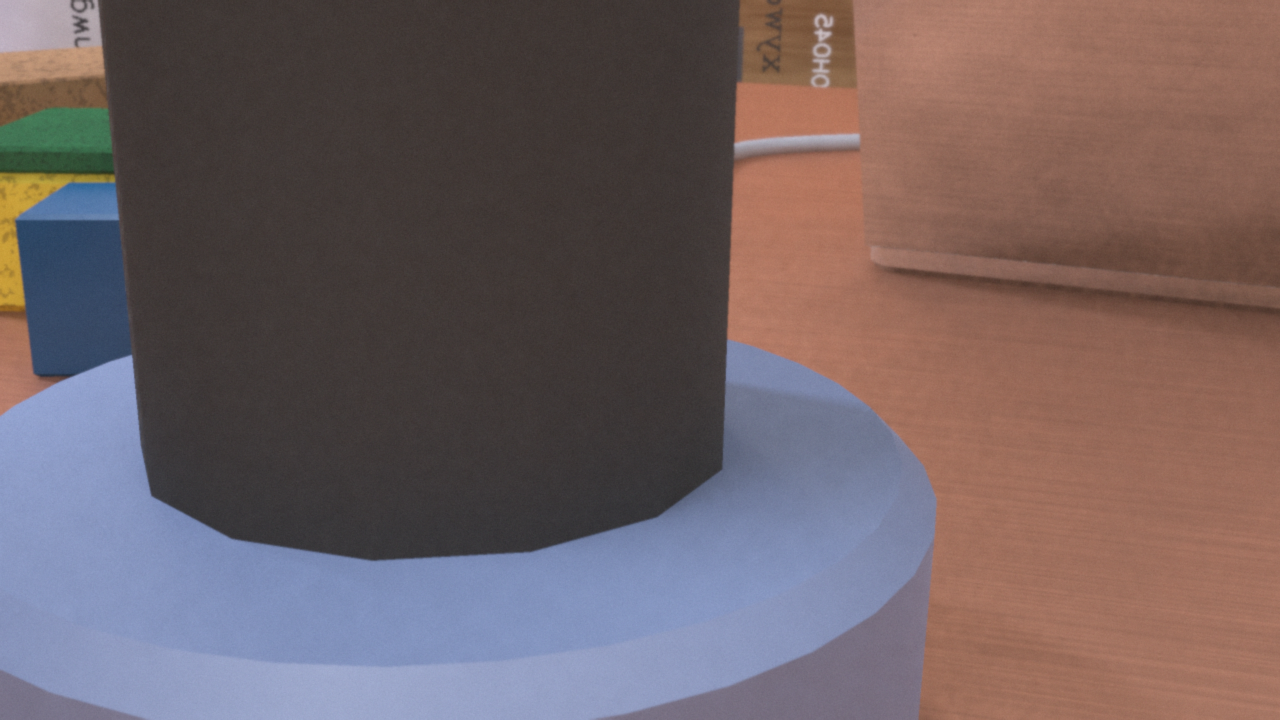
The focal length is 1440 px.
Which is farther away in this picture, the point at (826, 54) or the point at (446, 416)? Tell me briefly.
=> The point at (826, 54), by depth.
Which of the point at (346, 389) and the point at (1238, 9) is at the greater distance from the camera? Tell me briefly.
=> The point at (1238, 9), I'd say.
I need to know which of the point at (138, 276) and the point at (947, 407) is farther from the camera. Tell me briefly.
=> The point at (947, 407), by depth.
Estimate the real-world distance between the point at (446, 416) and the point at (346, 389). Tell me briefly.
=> 9 millimeters
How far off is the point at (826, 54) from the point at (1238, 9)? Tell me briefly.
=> Somewhere around 490 millimeters.
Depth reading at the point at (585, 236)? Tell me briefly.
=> The camera is 128 millimeters from the point at (585, 236).
